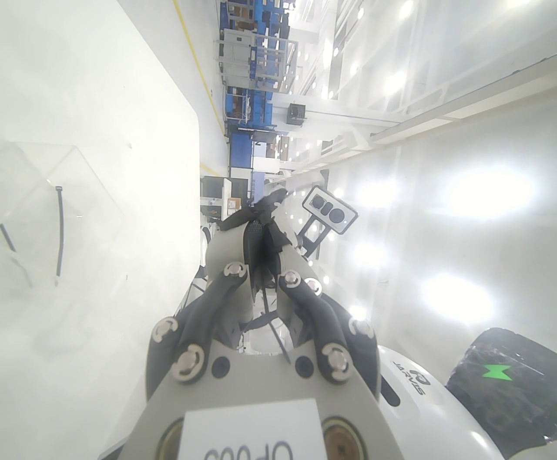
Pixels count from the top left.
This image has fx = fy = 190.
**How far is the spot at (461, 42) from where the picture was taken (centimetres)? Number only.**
322.9

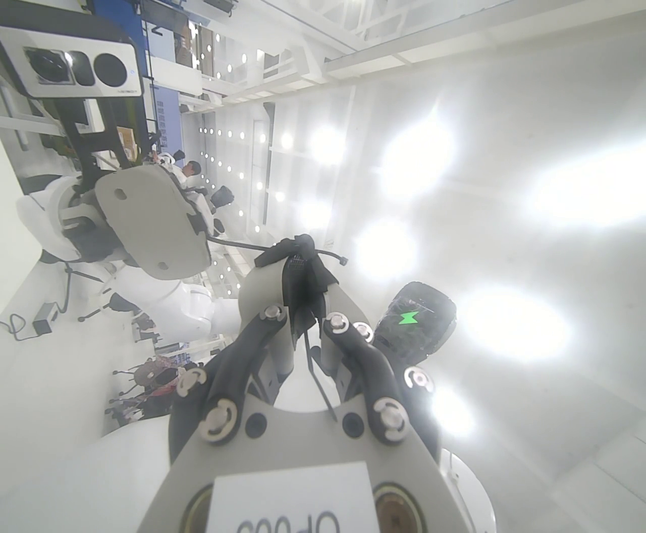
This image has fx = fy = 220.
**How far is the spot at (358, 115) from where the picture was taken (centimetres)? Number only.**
443.1

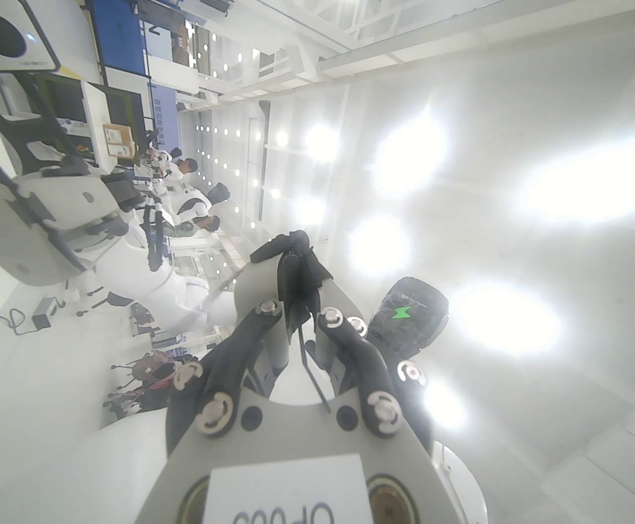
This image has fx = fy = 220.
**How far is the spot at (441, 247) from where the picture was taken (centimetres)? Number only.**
358.4

